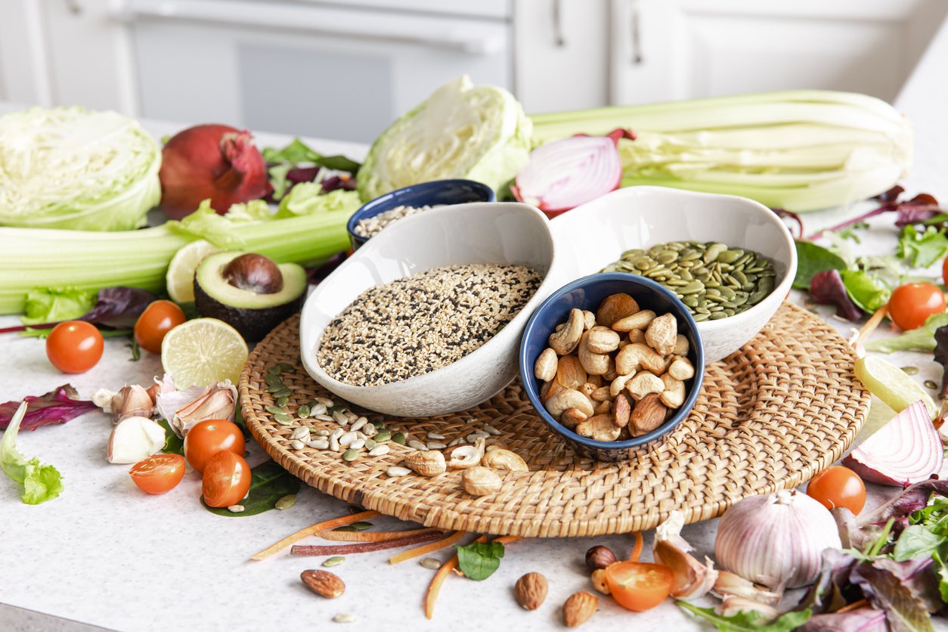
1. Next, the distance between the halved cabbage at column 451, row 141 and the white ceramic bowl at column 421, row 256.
~19.9 cm
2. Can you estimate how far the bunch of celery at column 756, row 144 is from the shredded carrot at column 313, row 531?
~52.1 cm
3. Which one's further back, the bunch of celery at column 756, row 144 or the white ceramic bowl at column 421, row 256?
the bunch of celery
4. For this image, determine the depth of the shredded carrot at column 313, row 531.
~72.5 cm
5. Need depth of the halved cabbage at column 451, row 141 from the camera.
~103.9 cm
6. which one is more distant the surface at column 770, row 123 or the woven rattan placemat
the surface at column 770, row 123
